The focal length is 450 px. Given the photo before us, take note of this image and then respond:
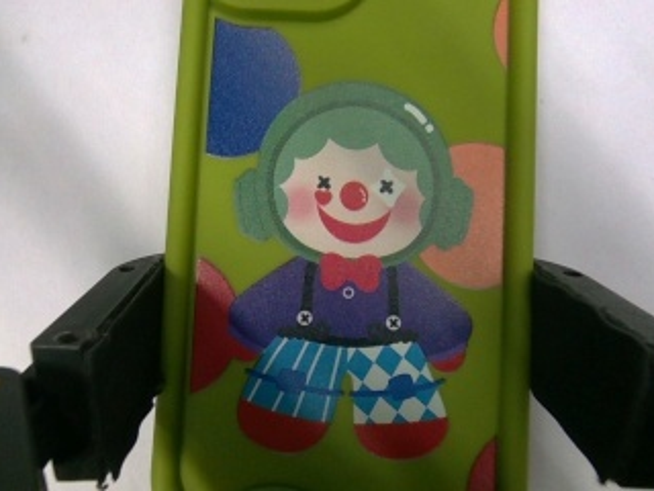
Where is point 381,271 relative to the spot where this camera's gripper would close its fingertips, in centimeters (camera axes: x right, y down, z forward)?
(0.9, -0.2, -3.1)

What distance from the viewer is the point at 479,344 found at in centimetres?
8.2

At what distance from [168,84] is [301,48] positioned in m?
0.038

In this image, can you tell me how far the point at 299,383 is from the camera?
80mm

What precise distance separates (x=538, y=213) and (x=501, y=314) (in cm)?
3.5

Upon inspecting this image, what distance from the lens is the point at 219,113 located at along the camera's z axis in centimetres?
8.3

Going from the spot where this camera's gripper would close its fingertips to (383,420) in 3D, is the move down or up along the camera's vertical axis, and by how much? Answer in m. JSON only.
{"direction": "down", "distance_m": 0.025}

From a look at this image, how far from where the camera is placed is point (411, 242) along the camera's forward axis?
0.083 metres

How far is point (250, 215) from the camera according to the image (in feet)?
0.268

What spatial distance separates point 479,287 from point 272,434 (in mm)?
46

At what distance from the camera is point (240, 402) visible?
0.258 feet

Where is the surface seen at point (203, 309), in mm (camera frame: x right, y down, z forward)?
(-23, 12, 79)

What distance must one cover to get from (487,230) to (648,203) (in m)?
0.050

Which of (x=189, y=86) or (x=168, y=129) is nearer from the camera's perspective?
(x=189, y=86)

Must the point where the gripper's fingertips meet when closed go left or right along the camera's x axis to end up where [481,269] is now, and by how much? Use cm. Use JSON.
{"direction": "right", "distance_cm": 2.7}

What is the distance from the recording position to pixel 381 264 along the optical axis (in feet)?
0.269

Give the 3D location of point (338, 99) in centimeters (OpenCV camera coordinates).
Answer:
(0.2, -2.7, 8.4)

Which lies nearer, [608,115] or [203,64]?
[203,64]

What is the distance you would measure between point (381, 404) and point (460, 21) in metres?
0.073

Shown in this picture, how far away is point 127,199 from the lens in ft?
0.332

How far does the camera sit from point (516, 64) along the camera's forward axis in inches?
3.34

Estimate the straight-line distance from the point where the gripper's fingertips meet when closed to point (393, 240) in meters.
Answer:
0.033

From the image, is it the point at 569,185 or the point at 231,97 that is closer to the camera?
the point at 231,97

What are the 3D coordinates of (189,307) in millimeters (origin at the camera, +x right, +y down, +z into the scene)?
(-25, 11, 79)
